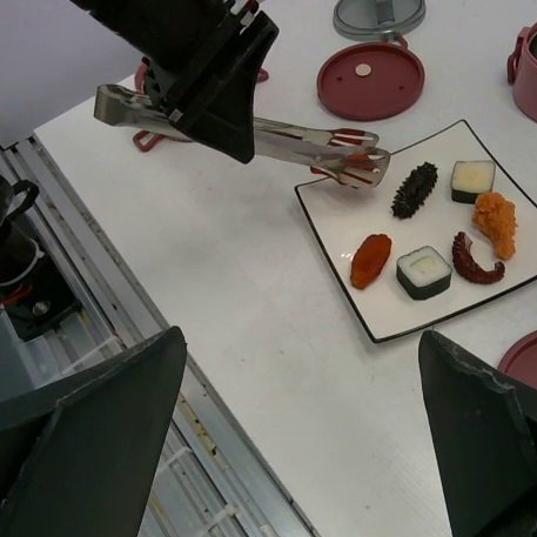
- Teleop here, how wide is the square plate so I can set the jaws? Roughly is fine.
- 216mm
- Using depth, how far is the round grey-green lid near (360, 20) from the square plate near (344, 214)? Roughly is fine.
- 389mm
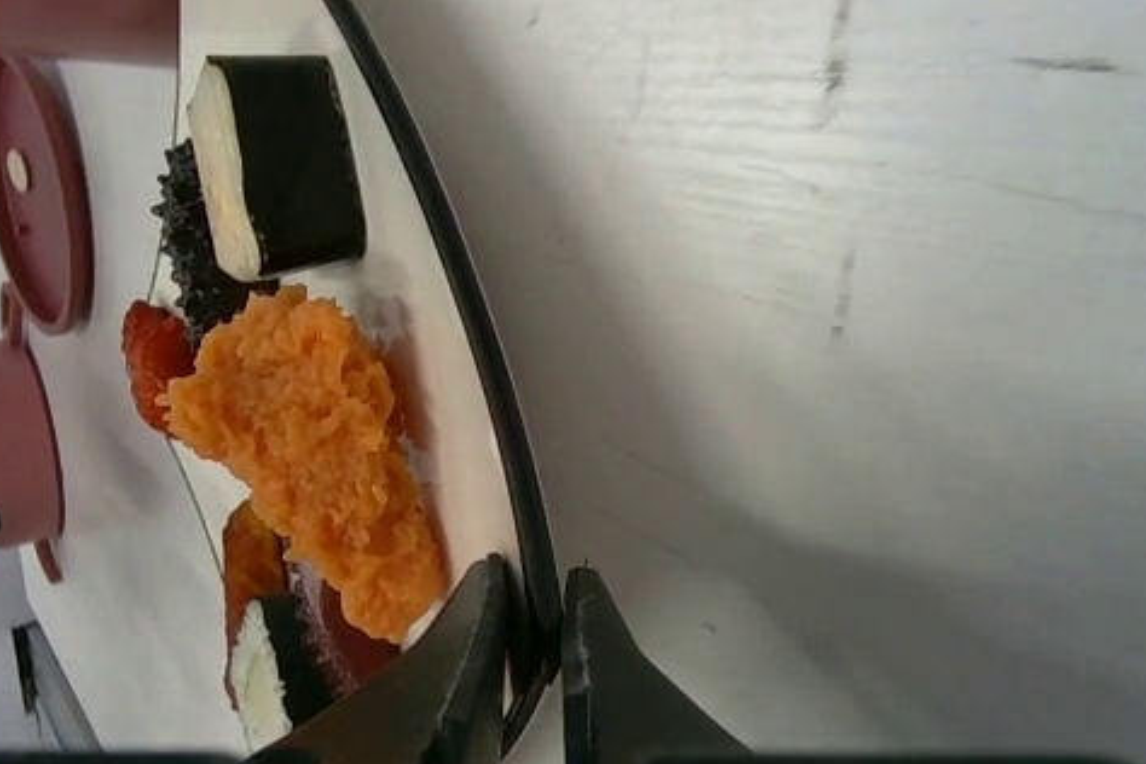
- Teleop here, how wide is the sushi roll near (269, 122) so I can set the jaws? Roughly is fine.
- 31mm
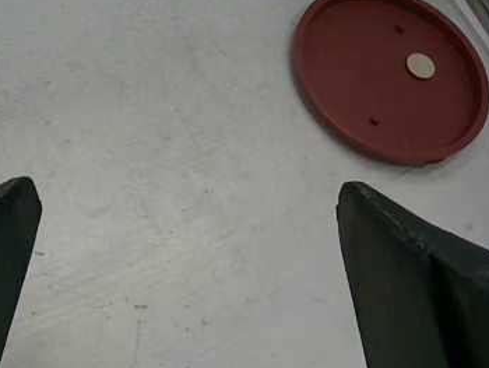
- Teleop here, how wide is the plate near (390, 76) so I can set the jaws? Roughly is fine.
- 143mm
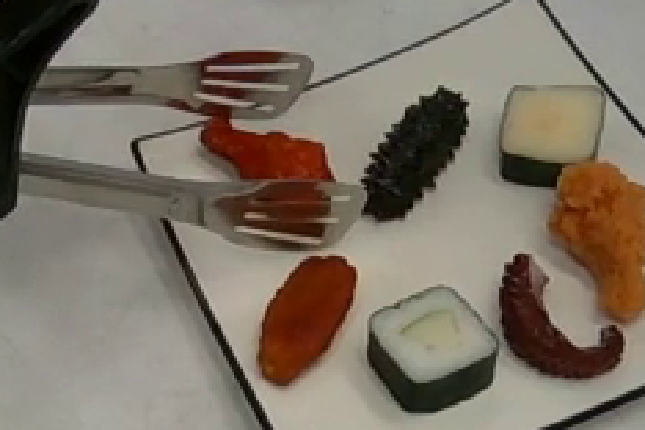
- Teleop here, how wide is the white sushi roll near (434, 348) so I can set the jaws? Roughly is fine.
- 47mm
